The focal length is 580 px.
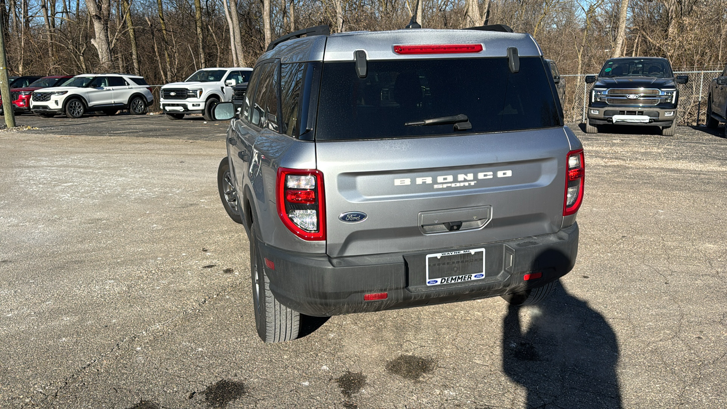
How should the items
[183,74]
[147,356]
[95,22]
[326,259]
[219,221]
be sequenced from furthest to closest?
[183,74]
[95,22]
[219,221]
[147,356]
[326,259]

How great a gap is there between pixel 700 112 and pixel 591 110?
5.94 m

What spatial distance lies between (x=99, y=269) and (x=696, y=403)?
488 centimetres

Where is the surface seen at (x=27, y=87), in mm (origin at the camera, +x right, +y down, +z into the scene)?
(-15443, -5364, 26734)

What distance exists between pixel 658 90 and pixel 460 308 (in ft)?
40.4

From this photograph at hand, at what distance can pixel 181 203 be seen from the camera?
8109 mm

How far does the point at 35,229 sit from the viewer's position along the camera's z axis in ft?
22.7

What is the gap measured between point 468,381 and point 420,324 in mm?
809

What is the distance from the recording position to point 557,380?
342 cm

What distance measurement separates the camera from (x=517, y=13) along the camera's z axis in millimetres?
39156

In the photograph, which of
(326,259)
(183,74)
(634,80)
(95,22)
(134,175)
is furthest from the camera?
(183,74)

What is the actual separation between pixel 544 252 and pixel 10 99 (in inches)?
806

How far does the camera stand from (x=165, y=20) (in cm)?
4344

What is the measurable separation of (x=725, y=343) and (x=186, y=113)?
21905 millimetres

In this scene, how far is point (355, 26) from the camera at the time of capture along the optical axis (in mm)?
31922

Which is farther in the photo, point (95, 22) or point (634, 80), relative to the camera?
point (95, 22)

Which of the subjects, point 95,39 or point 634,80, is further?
point 95,39

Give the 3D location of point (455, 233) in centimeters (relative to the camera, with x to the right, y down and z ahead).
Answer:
(53, 17, 334)

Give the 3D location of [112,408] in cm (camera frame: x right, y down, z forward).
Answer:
(-138, 112, 320)

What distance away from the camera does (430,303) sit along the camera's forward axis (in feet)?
11.1

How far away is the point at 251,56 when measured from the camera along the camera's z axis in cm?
3809

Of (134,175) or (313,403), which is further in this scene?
(134,175)

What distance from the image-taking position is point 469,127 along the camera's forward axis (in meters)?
3.38
